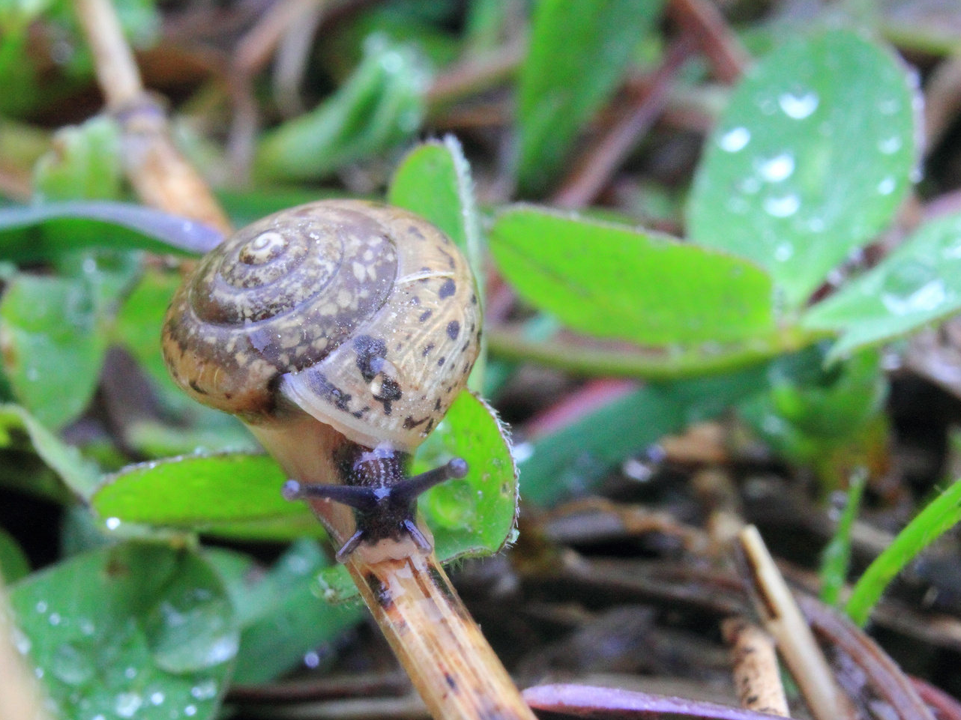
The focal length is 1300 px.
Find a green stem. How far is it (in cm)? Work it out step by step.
Location: (645, 359)
Opposite edges: (492, 354), (820, 337)
Apparent span = √((820 - 492)² + (354 - 337)²) = 328 px
Real span ≈ 1.3 cm
Distance from the camera = focal length · real span / apparent span = 1300 · 1.3 / 328 = 5.2 cm
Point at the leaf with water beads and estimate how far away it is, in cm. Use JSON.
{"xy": [123, 658], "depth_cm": 4.1}
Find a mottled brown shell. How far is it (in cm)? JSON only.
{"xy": [330, 321], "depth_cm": 3.8}
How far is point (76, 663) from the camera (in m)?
0.041
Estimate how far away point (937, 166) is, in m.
0.063
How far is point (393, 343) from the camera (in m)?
0.038
